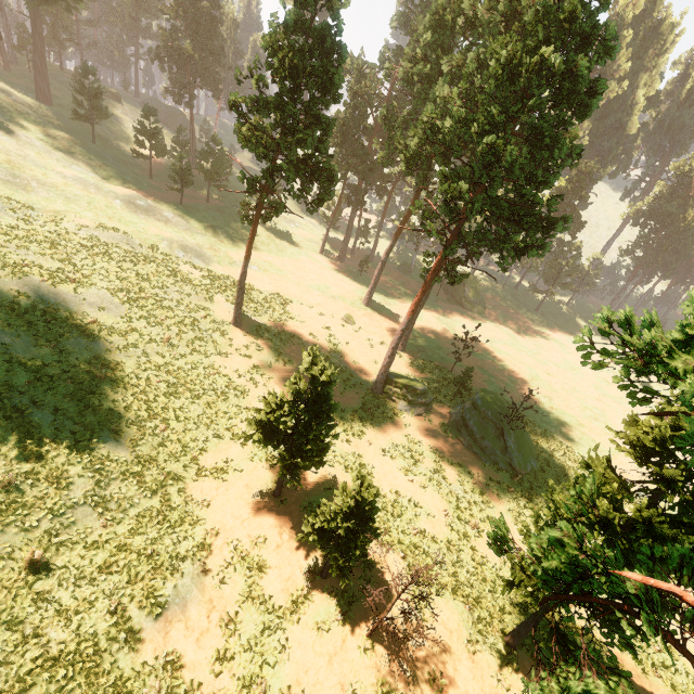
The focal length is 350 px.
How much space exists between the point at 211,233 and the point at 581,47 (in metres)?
38.6

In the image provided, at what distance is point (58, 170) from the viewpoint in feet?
112

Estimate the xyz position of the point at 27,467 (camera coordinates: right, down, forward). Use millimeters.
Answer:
(-13158, 4982, 14297)

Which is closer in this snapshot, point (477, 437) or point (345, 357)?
point (477, 437)

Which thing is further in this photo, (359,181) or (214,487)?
(359,181)

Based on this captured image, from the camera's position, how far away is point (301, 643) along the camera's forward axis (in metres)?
13.0

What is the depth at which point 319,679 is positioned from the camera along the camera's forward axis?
39.9 ft

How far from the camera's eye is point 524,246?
2120 centimetres

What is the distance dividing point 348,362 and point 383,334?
9.14 metres

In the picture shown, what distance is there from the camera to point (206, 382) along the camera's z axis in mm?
23969

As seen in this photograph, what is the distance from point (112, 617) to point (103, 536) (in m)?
3.39

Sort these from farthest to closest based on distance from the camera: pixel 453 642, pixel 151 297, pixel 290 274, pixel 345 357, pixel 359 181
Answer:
pixel 359 181 > pixel 290 274 > pixel 345 357 > pixel 151 297 > pixel 453 642

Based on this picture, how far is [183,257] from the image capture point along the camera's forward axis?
1399 inches

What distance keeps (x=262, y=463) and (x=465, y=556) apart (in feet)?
41.4

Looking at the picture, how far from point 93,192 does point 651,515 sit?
155 ft

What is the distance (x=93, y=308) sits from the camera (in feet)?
77.3

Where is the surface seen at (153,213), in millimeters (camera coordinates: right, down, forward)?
(-21755, -15052, 39000)

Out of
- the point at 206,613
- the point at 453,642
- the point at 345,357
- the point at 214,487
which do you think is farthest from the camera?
the point at 345,357

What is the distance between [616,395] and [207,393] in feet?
170

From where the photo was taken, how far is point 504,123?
61.9ft

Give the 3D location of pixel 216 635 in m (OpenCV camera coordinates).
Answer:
(-4.74, 10.49, 12.59)

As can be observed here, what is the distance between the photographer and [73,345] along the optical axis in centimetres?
2061

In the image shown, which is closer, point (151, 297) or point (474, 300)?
point (151, 297)
